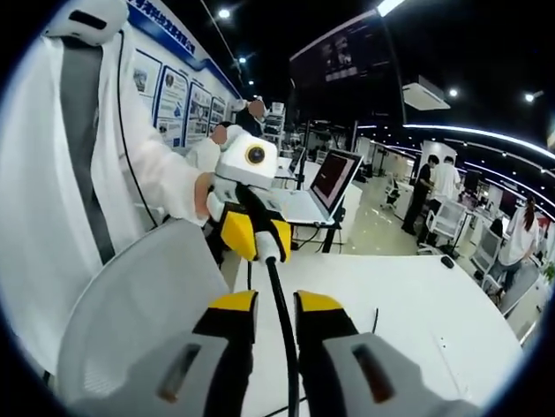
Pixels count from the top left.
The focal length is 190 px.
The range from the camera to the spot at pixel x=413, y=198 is 280 cm.
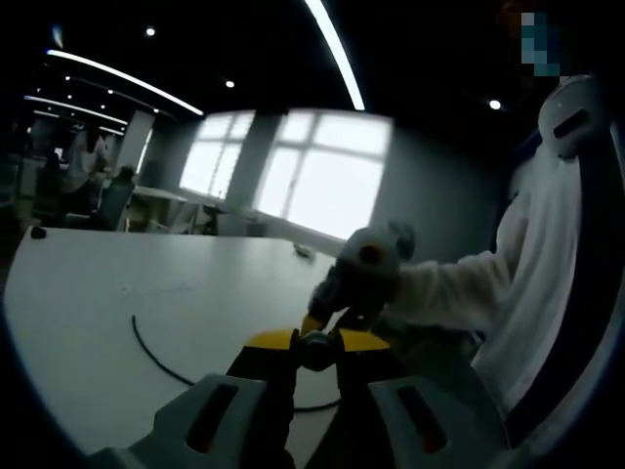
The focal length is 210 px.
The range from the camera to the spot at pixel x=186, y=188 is 360 cm.
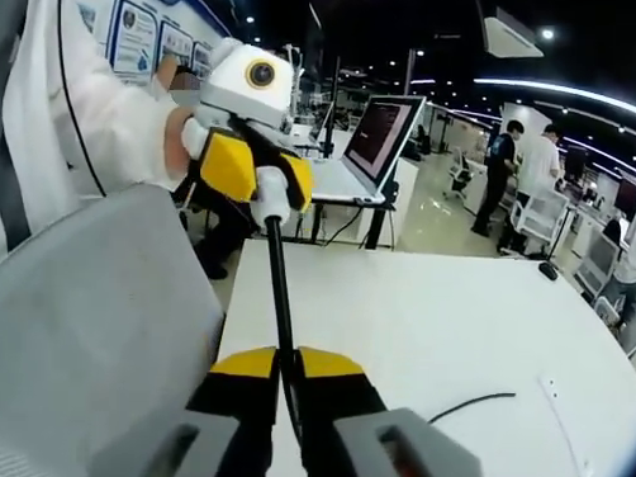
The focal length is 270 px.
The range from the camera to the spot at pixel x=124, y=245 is 23 cm.
